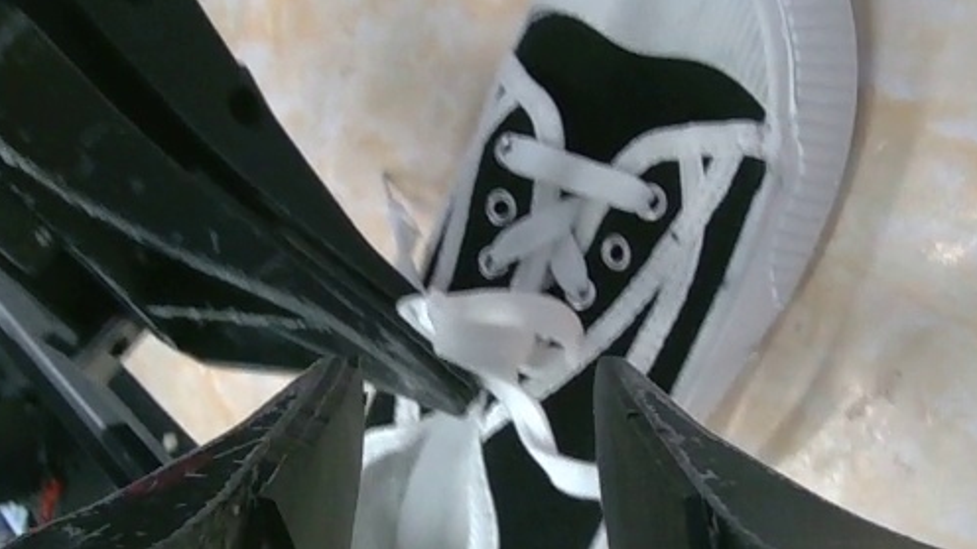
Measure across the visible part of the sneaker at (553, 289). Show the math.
Physical span ≈ 9.1 cm
Edges: (433, 240), (743, 367)
Span in the image = √((743 − 433)² + (367 − 240)²) = 335 px
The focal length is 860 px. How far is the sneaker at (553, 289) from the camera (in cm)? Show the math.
Distance = focal length × physical span / span in the image = 860 × 9.1 / 335 = 23.4 cm
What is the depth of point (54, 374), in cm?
49.9
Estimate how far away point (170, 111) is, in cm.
16.8
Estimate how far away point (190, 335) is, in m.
0.21
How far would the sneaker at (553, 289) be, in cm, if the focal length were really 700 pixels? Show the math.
Distance = focal length × physical span / span in the image = 700 × 9.1 / 335 = 19.0 cm
